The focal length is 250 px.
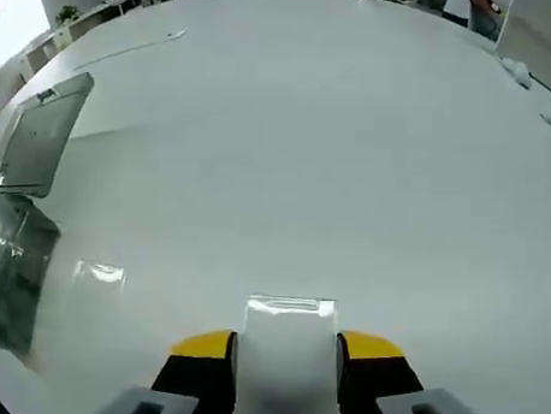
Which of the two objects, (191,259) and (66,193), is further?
(66,193)

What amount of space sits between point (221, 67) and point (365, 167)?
0.214m

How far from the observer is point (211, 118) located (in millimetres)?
213

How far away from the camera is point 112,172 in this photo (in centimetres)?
18.4

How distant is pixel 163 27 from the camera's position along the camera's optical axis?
439 mm

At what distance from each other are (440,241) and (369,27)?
466 millimetres

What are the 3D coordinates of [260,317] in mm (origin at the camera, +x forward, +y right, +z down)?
(123, -8, 57)

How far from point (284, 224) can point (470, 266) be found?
0.132 meters

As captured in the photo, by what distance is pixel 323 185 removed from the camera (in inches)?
6.60

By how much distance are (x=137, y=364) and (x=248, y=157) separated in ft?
0.516

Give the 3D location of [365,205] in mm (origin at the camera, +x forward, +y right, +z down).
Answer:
(158, 59, -2)

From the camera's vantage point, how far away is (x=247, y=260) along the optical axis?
0.461 ft

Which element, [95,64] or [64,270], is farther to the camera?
[95,64]

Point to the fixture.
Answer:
(42, 135)

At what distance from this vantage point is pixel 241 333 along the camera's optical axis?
4.65 inches

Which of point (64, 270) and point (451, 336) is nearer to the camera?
point (451, 336)

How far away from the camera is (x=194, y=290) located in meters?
0.131

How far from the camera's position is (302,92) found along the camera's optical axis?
232mm
